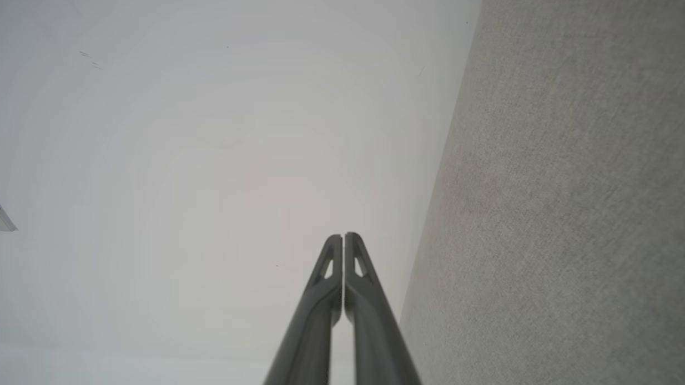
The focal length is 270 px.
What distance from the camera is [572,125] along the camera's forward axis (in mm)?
163

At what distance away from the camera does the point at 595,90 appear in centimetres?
14.8

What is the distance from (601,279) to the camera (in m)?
0.142

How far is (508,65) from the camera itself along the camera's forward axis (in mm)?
236

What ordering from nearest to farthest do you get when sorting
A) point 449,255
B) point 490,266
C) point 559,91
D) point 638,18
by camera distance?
point 638,18 → point 559,91 → point 490,266 → point 449,255

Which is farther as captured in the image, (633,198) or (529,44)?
(529,44)

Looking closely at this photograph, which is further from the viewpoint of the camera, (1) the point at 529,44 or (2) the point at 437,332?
(2) the point at 437,332

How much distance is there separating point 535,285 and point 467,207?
0.117 metres

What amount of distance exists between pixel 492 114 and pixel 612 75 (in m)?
0.120

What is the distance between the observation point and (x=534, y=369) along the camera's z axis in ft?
0.608

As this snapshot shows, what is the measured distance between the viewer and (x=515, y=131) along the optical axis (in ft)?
0.720

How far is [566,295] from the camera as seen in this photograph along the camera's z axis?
16.3cm

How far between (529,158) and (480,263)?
0.359 feet

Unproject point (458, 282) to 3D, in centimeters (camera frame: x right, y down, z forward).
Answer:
(12.9, 10.0, 30.4)

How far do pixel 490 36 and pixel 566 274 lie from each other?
0.237 metres

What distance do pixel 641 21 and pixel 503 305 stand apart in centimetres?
20.0

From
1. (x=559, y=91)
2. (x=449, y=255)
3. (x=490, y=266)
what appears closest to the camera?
(x=559, y=91)

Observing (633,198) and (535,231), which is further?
(535,231)

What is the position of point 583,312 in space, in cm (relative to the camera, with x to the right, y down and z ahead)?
(13.7, 6.8, 15.2)

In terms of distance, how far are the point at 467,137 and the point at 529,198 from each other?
13.2 centimetres

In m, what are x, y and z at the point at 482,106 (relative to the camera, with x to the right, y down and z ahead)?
(0.143, -0.087, 0.278)

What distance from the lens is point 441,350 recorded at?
35.0 cm

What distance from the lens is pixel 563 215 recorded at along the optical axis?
0.167 m
